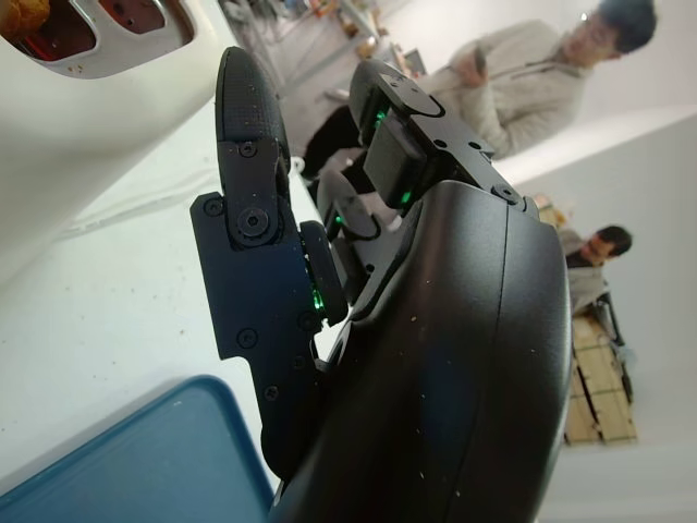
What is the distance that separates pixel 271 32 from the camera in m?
2.452

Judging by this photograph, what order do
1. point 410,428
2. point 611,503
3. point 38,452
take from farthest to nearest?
1. point 611,503
2. point 38,452
3. point 410,428

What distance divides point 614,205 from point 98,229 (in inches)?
133.90

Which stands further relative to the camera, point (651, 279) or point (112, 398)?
point (651, 279)

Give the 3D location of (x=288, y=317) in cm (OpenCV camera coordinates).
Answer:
(-1.0, 1.3, 6.9)

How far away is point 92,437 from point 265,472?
0.463 feet

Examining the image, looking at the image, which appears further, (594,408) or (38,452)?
(594,408)

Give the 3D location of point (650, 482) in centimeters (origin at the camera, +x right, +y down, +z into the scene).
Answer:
(233.6, 168.3, 231.0)

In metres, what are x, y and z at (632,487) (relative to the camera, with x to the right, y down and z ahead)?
(2.219, 1.740, 2.349)

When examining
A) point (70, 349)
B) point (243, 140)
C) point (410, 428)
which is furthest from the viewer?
point (70, 349)

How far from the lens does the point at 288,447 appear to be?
0.065m

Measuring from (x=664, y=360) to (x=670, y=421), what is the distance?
0.470 m

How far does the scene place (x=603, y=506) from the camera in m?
2.360

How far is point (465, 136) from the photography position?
9.6 centimetres

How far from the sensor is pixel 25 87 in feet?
0.212

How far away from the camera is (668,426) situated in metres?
2.455

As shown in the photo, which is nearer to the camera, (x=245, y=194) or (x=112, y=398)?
(x=245, y=194)

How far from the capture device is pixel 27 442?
0.560 ft

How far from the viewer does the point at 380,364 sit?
0.191 ft

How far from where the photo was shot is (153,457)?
0.720 feet

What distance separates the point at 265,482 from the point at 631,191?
11.102ft

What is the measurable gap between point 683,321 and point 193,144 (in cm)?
363.4

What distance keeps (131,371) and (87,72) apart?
204 mm
